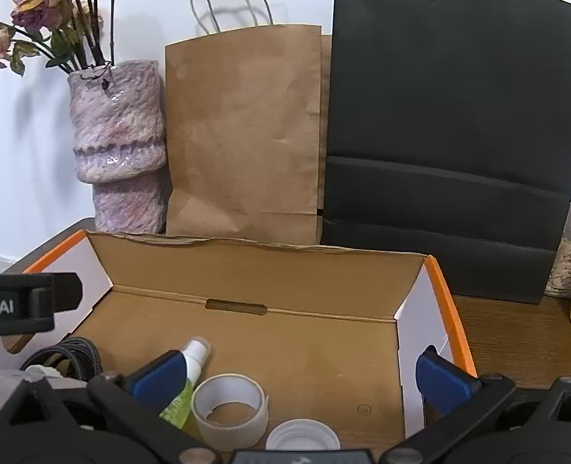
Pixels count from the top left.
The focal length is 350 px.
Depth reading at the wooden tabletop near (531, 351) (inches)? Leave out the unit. 9.7
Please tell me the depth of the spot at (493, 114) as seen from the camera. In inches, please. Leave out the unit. 10.5
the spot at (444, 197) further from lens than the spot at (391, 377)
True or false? True.
